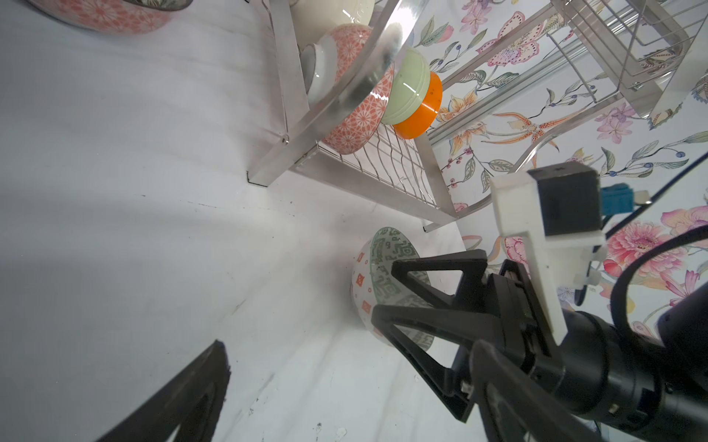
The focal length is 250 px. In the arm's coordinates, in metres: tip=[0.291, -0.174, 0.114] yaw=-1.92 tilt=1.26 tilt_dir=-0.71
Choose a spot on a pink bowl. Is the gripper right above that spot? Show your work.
Pink bowl: at (104, 16)
Spot straight below the gripper: (217, 379)
Offset right in the picture ≈ -0.134 m
Offset up in the picture ≈ 0.154 m
Picture right, in the arm's axes = (cos(yaw), sin(yaw)) = (cos(-1.92), sin(-1.92)) = (-0.342, -0.940)
Picture up, in the arm's axes = (-sin(yaw), cos(yaw)) = (0.940, -0.342)
Move = offset right × picture right + offset up × picture up = -0.134 × (-0.342, -0.940) + 0.154 × (0.940, -0.342) = (0.191, 0.073) m
New position = tip + move = (0.291, -0.174) + (0.191, 0.073) = (0.482, -0.101) m
Length of the move = √(0.191² + 0.073²) = 0.204 m
Lined up (within 0.02 m)? 0.204 ≥ 0.02, so no
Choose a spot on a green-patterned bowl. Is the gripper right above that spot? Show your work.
Green-patterned bowl: at (367, 289)
Spot straight below the gripper: (217, 379)
Offset right in the picture ≈ 0.089 m
Offset up in the picture ≈ 0.065 m
Picture right, in the arm's axes = (cos(yaw), sin(yaw)) = (cos(-1.92), sin(-1.92)) = (-0.342, -0.940)
Picture up, in the arm's axes = (-sin(yaw), cos(yaw)) = (0.940, -0.342)
Move = offset right × picture right + offset up × picture up = 0.089 × (-0.342, -0.940) + 0.065 × (0.940, -0.342) = (0.031, -0.106) m
New position = tip + move = (0.291, -0.174) + (0.031, -0.106) = (0.322, -0.280) m
Length of the move = √(0.031² + (-0.106)²) = 0.110 m
Lined up (within 0.02 m)? 0.110 ≥ 0.02, so no
